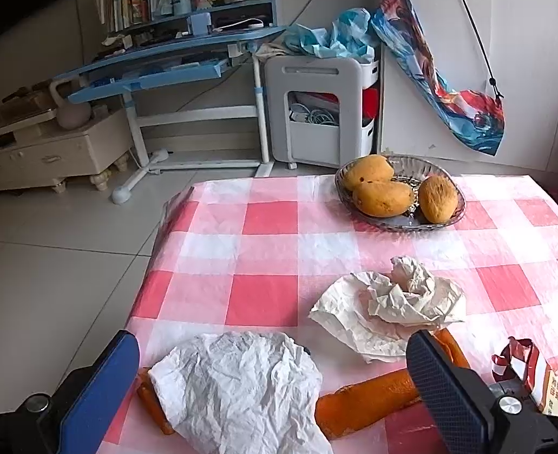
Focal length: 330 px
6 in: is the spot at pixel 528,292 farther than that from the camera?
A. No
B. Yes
B
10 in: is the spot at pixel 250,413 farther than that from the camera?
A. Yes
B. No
B
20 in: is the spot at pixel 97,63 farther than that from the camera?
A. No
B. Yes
B
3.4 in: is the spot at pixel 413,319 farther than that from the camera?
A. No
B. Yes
B
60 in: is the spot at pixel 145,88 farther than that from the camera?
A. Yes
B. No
B
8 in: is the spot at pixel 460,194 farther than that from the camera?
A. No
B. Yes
B
